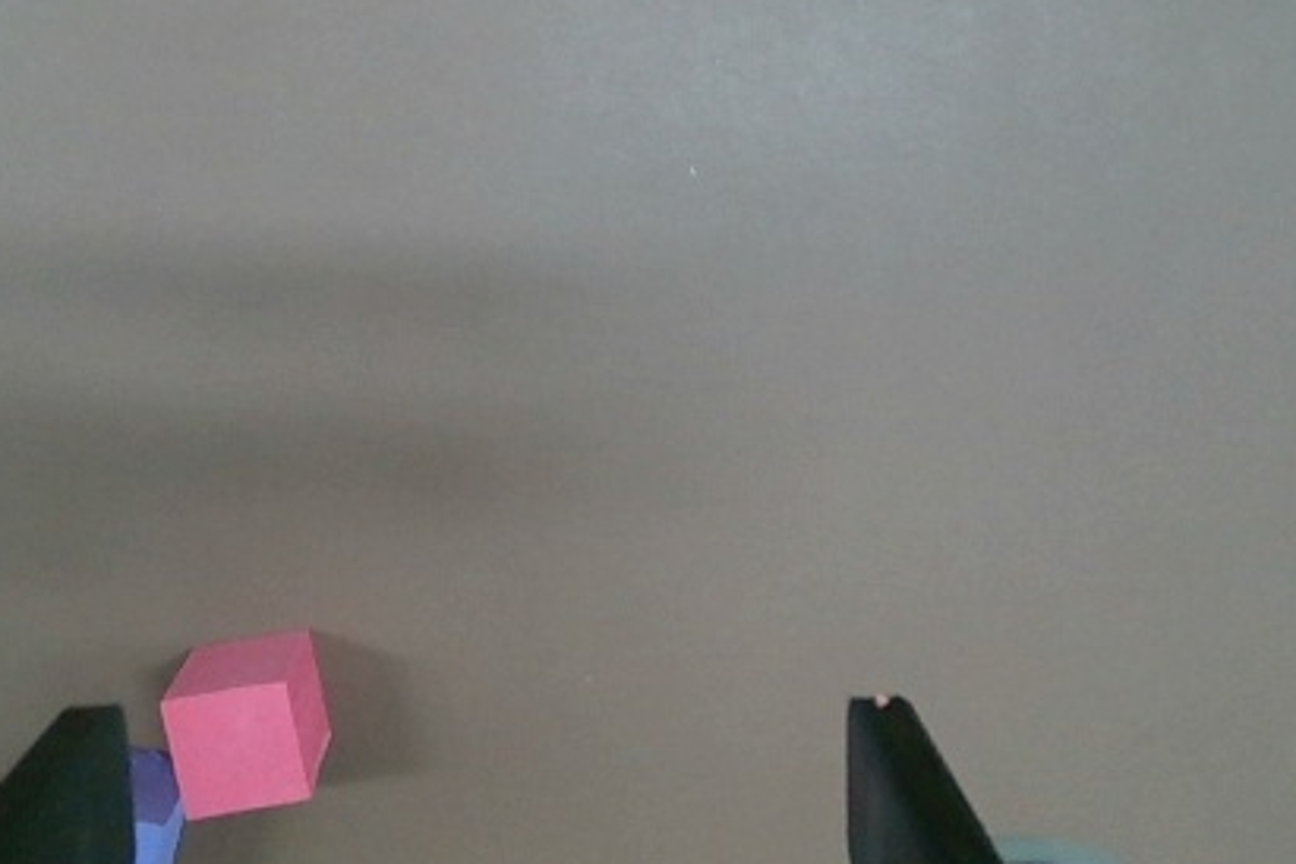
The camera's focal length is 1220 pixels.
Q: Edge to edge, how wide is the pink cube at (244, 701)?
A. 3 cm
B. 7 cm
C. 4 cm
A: B. 7 cm
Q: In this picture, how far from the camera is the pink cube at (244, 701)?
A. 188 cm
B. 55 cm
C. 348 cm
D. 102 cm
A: B. 55 cm
